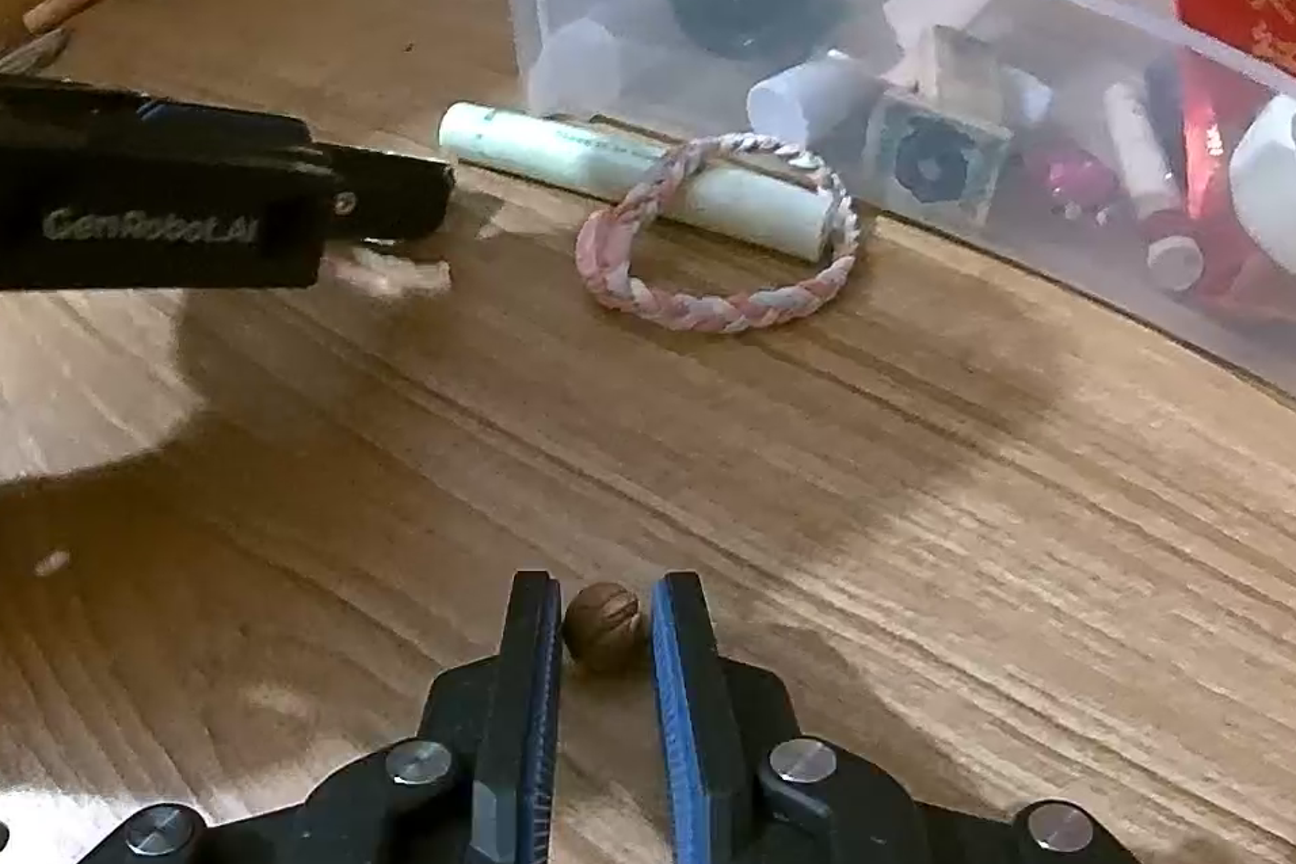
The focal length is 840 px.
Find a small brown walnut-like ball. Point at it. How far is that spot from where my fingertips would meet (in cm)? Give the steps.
Where the fingertips would meet: at (600, 625), depth ≈ 12.9 cm
Small brown walnut-like ball: at (606, 623), depth ≈ 12.9 cm
Forward = object depth − fingertip depth = 12.9 − 12.9 = 0.0 cm
Right of the fingertips ≈ 0.1 cm
Down from the fingertips ≈ 0.0 cm
Distance = √(forward² + right² + down²) = √(0.0² + 0.1² + 0.0²) = 0.1 cm
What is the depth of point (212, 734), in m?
0.125
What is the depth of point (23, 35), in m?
0.359
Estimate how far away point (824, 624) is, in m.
0.134
